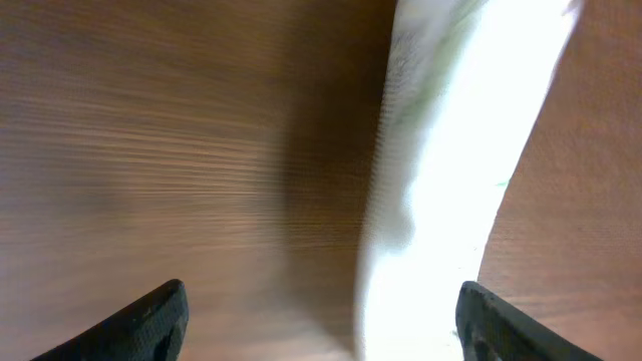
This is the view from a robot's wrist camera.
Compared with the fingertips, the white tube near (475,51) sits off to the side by 6.4 cm right.
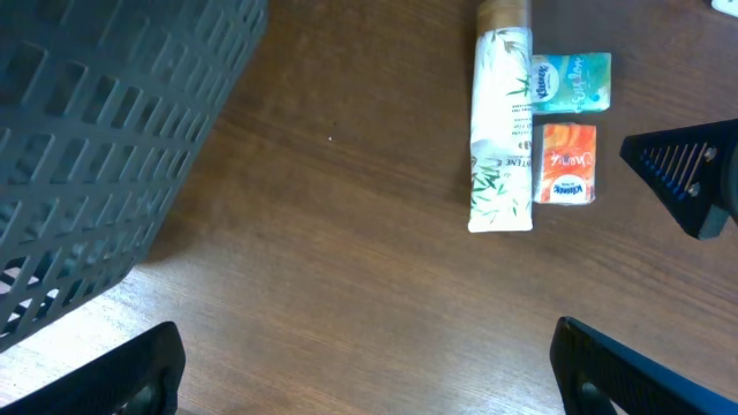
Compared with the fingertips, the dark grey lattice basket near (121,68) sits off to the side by 13.3 cm left.
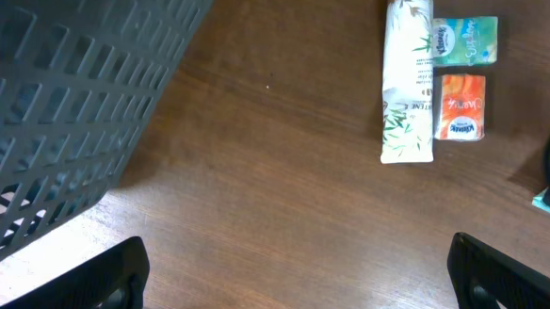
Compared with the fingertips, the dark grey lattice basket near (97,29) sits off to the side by 13.3 cm left.
